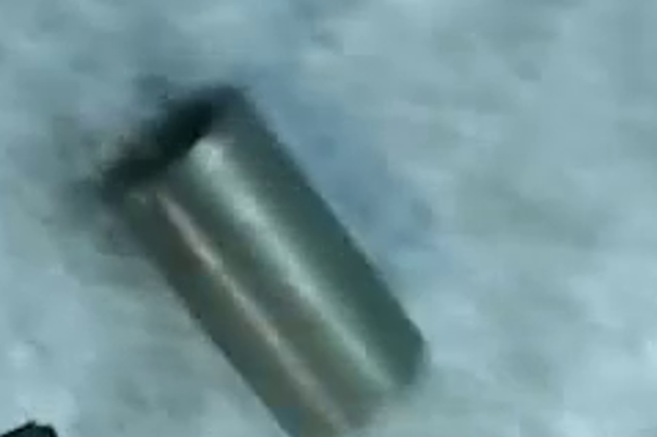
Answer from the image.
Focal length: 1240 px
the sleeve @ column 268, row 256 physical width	0.7 inches
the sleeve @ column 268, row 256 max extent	1.5 inches
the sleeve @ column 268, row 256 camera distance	4.8 inches
